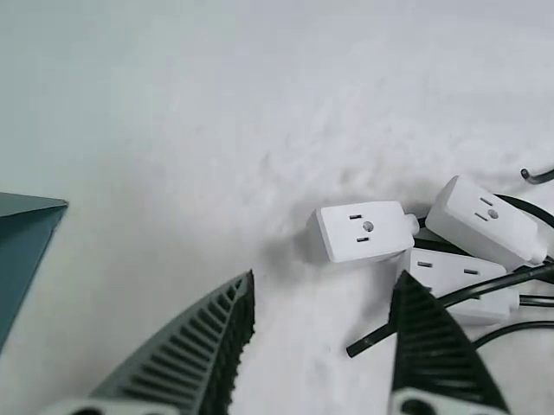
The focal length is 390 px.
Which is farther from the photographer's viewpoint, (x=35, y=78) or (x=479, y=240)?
(x=35, y=78)

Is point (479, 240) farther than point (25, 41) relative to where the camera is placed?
No

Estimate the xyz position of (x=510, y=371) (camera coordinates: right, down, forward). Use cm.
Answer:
(10.5, 7.3, 17.1)

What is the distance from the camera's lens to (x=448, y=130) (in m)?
0.214

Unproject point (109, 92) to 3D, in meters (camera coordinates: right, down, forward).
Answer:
(-0.093, -0.065, 0.232)

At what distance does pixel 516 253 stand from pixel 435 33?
0.469 feet

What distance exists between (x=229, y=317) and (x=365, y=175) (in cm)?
12.8

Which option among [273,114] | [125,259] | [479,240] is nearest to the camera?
[479,240]

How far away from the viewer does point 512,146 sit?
209 millimetres

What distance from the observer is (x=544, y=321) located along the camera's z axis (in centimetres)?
17.5

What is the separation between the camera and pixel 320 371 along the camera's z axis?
174 mm

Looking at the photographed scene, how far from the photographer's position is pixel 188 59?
0.239 metres

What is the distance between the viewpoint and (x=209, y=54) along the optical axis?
0.240 meters

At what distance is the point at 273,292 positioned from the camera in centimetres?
18.6

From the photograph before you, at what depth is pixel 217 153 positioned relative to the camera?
0.703 ft

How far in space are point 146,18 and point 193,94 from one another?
0.068 metres

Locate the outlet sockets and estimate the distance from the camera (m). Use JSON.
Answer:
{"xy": [362, 232], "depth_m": 0.169}

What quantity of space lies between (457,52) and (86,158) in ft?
0.723
